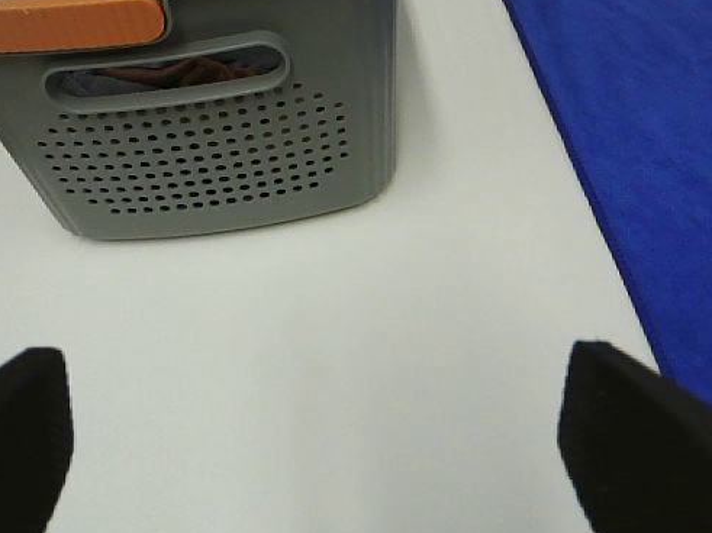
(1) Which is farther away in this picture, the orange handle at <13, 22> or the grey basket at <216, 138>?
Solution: The grey basket
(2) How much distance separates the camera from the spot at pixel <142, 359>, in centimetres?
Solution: Roughly 41.1 centimetres
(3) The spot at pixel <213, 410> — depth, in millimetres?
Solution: Roughly 390 millimetres
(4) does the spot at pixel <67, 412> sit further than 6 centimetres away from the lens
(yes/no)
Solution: Yes
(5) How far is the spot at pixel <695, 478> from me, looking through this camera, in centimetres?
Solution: Roughly 9.0 centimetres
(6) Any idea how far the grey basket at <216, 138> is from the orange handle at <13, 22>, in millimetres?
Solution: Roughly 116 millimetres
